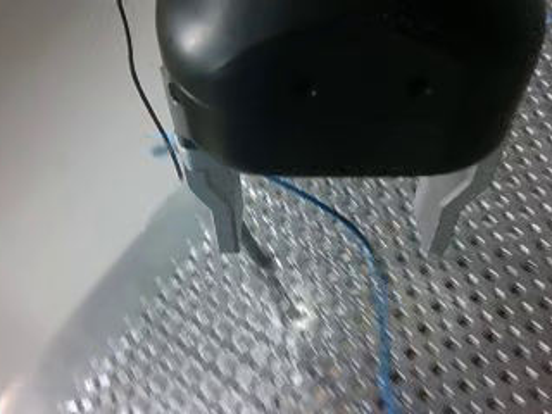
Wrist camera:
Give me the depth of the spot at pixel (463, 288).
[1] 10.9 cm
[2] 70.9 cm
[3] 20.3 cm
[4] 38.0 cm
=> 4
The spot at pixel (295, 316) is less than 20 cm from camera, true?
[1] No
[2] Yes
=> 1
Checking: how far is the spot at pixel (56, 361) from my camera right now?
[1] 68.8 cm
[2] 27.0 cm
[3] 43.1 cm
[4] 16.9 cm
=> 3
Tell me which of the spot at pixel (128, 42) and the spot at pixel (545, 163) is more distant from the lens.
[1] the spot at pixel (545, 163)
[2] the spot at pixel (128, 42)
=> 2
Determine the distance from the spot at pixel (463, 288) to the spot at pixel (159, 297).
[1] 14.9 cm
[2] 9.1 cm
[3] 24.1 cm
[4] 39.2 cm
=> 3
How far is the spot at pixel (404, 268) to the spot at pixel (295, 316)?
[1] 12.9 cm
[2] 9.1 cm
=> 2
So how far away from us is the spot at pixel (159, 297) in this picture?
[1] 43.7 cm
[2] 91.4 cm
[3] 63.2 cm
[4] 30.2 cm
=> 1
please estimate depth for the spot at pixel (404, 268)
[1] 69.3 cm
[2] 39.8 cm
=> 2
